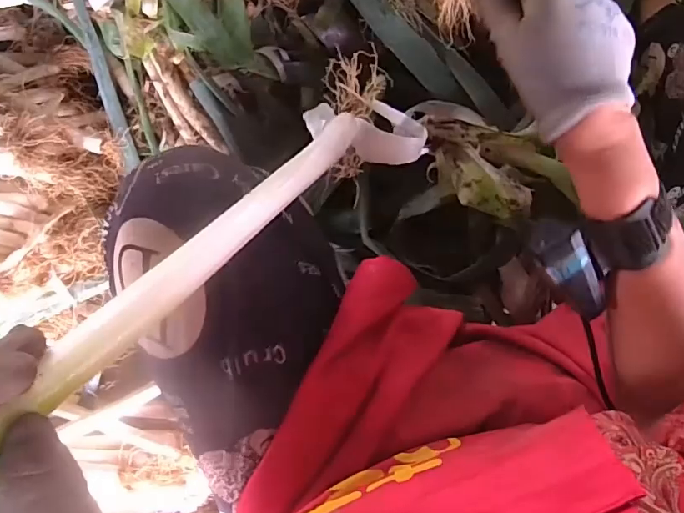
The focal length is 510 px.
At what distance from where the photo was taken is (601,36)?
9.68 inches

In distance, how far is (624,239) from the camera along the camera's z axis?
276mm

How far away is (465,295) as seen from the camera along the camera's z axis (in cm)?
54.4

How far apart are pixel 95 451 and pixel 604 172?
71.0cm

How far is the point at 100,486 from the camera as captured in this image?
0.63 meters

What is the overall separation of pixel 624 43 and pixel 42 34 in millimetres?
753

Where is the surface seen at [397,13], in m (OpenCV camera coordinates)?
(0.068, -0.255, 0.500)

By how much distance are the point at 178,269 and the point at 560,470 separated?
0.22 meters

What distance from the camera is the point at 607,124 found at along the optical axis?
255 millimetres

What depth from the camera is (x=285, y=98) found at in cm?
61.1

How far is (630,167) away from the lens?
261 mm

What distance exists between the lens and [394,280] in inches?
15.03

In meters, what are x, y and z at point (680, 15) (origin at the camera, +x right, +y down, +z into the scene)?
(0.473, -0.312, 0.521)

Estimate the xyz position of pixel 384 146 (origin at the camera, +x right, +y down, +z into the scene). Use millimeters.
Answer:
(34, -82, 384)

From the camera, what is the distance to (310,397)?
0.33 m
